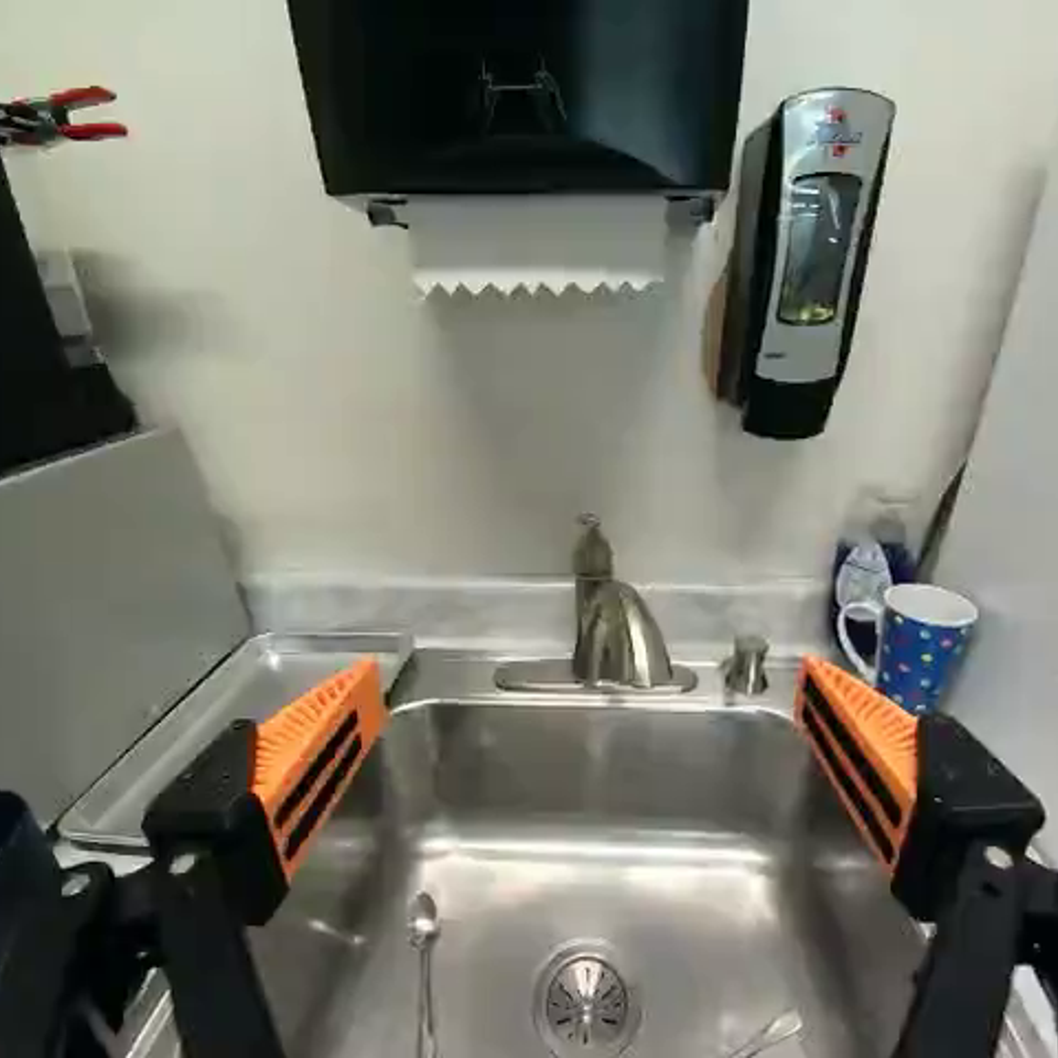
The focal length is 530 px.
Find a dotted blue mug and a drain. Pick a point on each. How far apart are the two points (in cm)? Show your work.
Dotted blue mug: at (929, 644), depth ≈ 55.1 cm
Drain: at (587, 1003), depth ≈ 55.2 cm
Gap in the image plane ≈ 52.2 cm
Depth gap = 55.2 - 55.1 = 0.1 cm
Distance = √(gap in the image plane² + depth gap²) = √(52.2² + 0.1²) = 52.2 cm
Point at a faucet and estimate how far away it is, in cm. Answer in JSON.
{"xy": [620, 635], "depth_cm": 44.8}
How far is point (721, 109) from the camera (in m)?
0.345
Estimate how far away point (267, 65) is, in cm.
51.0
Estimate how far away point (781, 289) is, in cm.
49.4
